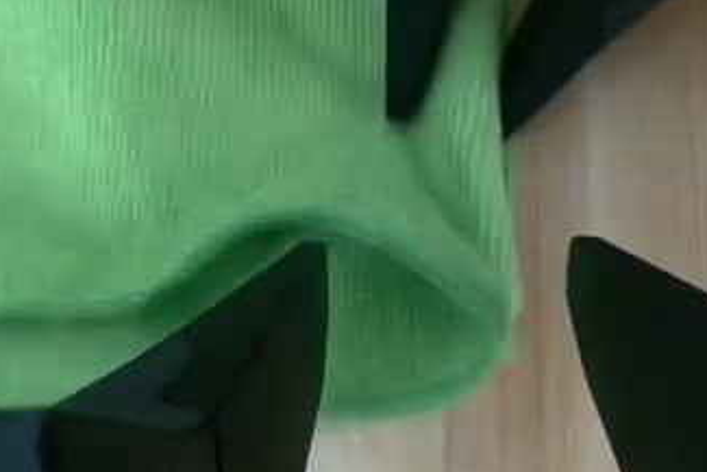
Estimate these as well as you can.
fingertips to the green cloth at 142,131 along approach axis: 2 inches.
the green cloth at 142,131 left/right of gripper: Left.
